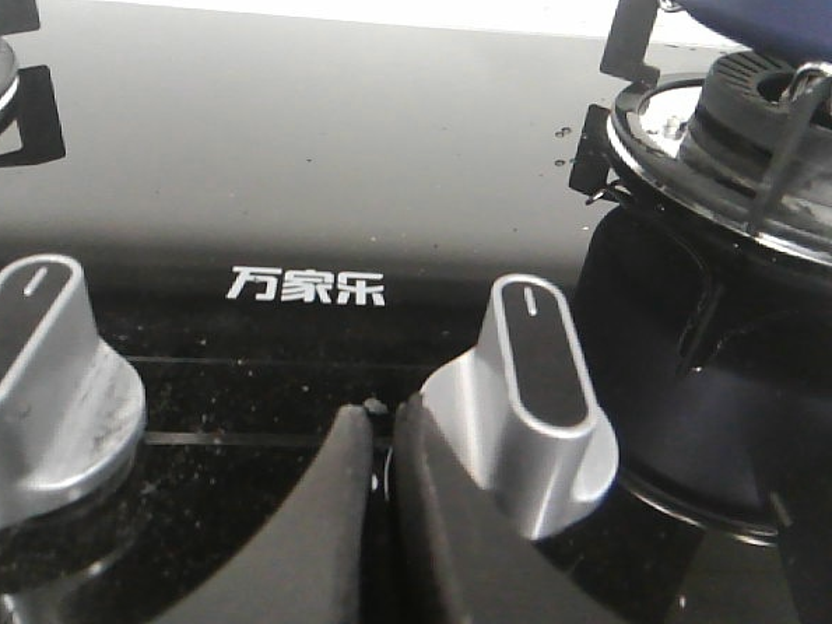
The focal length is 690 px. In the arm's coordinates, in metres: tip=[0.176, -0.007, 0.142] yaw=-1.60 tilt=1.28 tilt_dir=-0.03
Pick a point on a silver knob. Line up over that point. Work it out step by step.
Silver knob: pixel (41, 406)
Spot straight below the gripper: (382, 456)
Error right in the picture ≈ -0.065 m
Error up in the picture ≈ 0.016 m
Picture right, in the arm's axes = (cos(yaw), sin(yaw)) = (cos(-1.60), sin(-1.60)) = (-0.029, -1.000)
Picture up, in the arm's axes = (-sin(yaw), cos(yaw)) = (1.000, -0.029)
Move = error right × picture right + error up × picture up = -0.065 × (-0.029, -1.000) + 0.016 × (1.000, -0.029) = (0.018, 0.065) m
New position = tip + move = (0.176, -0.007) + (0.018, 0.065) = (0.194, 0.058) m
Distance to move = √(0.018² + 0.065²) = 0.067 m
Lined up to begin with (within 0.02 m)? 0.067 ≥ 0.02, so no
